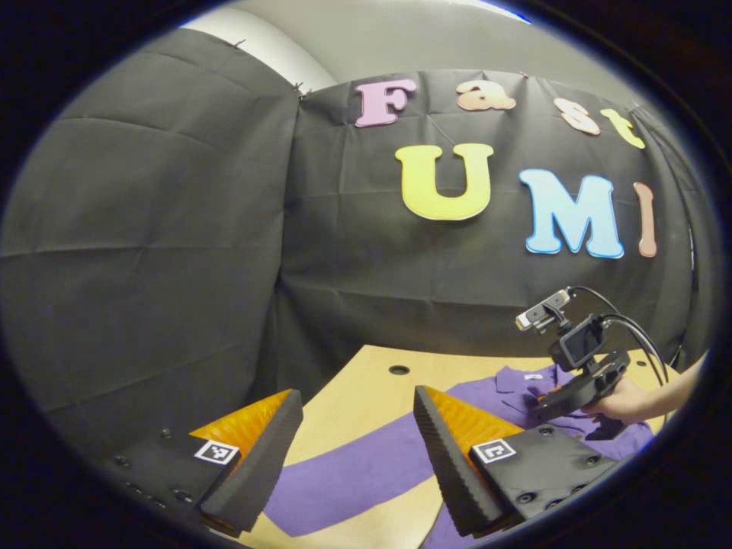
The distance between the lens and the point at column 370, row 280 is 34.6 inches.
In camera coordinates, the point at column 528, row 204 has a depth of 26.4 inches.
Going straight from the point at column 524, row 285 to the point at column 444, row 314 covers 11.7 inches.
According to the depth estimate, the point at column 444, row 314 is 30.5 inches from the camera.
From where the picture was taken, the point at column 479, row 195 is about 29.2 inches away.
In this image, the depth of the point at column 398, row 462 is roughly 10.7 inches.
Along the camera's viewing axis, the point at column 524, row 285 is 26.5 inches out.
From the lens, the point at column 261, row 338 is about 35.7 inches away.
